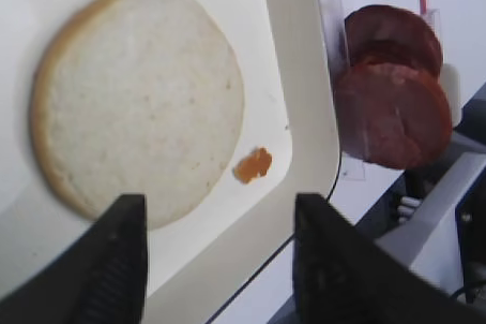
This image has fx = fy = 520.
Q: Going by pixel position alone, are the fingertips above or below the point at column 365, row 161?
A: Below.
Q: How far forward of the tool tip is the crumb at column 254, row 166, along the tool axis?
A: 12.7 centimetres.
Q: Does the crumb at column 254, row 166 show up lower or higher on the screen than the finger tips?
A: Higher.
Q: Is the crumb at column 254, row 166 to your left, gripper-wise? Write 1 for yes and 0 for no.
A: 0
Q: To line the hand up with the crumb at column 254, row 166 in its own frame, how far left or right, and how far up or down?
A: 1.8 centimetres to the right, then 5.0 centimetres down.
